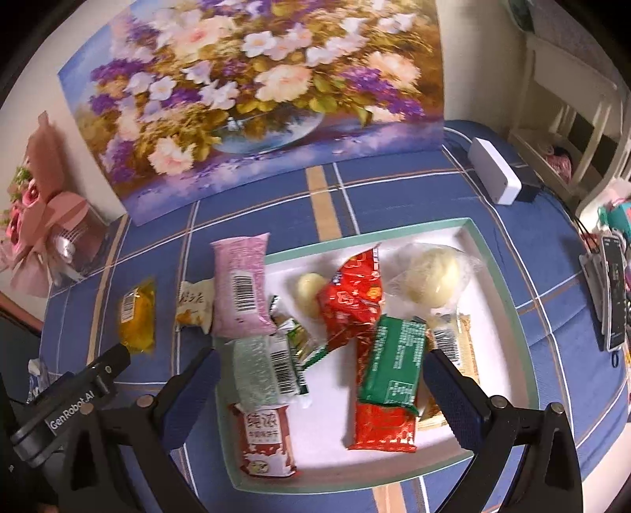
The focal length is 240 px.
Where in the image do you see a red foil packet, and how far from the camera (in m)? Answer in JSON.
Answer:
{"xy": [382, 425], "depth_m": 0.164}

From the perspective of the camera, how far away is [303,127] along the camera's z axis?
291 mm

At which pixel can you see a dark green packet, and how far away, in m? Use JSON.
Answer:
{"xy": [394, 362], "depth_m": 0.167}

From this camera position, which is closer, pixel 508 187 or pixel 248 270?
pixel 248 270

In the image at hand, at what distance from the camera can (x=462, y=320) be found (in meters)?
0.183

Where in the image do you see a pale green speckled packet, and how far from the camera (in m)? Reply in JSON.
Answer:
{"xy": [256, 371], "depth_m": 0.168}

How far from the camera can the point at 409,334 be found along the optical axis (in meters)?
0.174

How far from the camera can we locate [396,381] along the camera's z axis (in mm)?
160

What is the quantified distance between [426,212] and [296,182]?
184 millimetres

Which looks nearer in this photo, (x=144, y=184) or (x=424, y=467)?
(x=424, y=467)

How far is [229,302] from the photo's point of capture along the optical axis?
0.192 m

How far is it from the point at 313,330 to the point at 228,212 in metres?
0.215

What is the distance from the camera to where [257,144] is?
30.1cm

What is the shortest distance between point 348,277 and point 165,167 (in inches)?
13.15

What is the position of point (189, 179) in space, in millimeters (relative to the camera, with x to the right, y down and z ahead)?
(-206, -155, 322)

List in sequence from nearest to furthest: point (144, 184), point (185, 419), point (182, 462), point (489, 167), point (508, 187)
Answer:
point (185, 419) < point (182, 462) < point (508, 187) < point (489, 167) < point (144, 184)

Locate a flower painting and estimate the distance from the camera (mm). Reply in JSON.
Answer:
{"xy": [252, 98], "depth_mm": 247}

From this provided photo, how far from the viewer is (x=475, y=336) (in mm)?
193

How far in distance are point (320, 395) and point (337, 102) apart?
34.8 cm

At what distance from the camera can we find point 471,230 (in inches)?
8.83

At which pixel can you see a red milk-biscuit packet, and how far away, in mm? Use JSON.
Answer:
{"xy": [266, 441], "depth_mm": 161}

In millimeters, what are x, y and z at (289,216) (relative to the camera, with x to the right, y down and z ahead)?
(-38, -76, 300)
